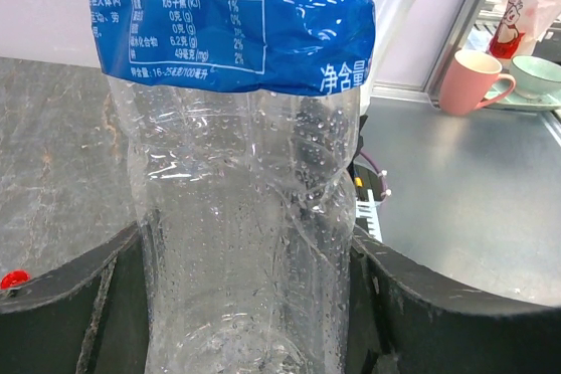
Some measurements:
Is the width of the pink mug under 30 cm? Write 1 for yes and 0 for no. 1
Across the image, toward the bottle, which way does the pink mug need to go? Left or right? Left
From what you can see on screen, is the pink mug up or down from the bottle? Up
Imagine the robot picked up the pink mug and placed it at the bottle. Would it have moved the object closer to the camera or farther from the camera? Closer
